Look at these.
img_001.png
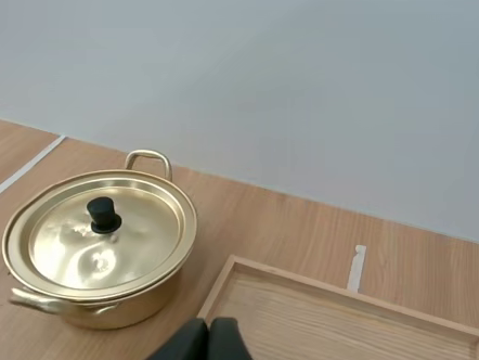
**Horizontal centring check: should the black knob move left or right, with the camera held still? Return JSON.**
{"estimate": "right"}

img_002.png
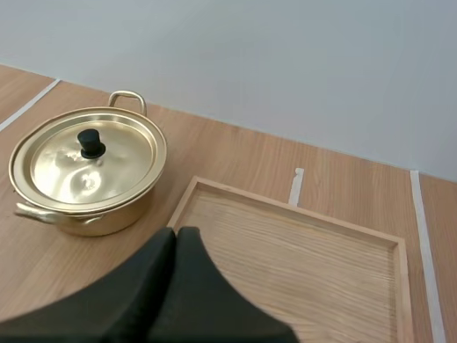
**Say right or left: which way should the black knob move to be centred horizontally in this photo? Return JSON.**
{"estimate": "right"}

